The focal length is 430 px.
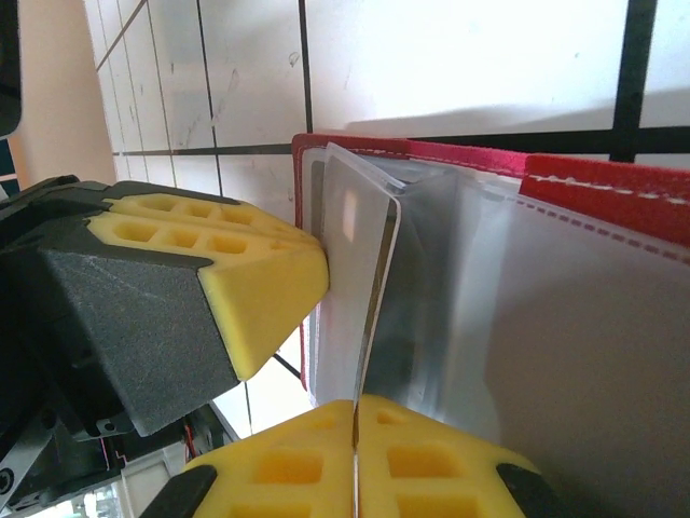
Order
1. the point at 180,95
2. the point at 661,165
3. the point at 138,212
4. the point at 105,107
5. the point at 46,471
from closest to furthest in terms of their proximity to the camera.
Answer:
the point at 661,165, the point at 138,212, the point at 180,95, the point at 46,471, the point at 105,107

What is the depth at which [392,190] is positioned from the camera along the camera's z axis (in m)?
0.088

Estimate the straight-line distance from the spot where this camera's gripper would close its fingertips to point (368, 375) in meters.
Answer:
0.011

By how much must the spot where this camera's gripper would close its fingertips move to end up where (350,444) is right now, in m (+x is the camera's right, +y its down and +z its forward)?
(-0.001, -0.005, -0.023)

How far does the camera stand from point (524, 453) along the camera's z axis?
0.082 meters

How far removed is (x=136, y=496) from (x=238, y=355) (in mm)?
653

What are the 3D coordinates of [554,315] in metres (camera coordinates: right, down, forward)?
(0.036, 0.009, 0.073)

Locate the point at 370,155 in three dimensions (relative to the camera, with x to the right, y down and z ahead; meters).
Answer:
(0.007, -0.029, 0.116)

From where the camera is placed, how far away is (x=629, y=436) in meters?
0.065

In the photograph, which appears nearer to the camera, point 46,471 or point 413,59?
point 413,59

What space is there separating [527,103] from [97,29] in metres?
0.534

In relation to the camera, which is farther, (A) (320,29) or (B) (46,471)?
(B) (46,471)

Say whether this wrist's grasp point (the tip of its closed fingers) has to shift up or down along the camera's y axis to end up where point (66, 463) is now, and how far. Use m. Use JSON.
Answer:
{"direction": "down", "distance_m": 0.122}

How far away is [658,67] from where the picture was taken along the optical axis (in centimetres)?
6.3

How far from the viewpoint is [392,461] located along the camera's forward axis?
0.069 meters

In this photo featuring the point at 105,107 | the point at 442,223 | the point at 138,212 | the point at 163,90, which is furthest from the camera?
the point at 105,107

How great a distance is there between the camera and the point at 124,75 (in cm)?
38.9

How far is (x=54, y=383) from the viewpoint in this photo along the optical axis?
0.113 m

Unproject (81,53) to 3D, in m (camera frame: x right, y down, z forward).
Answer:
(-0.337, -0.269, 0.540)

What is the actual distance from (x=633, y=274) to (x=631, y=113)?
0.026 m

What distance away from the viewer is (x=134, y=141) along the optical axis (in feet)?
1.355

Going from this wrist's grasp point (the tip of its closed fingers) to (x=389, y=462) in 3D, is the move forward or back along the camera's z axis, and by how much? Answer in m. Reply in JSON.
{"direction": "back", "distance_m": 0.026}

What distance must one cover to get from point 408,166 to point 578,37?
4.0 cm

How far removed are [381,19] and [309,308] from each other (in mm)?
79

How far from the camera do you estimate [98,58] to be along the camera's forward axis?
49.0cm

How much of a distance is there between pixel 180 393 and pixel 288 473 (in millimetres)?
54
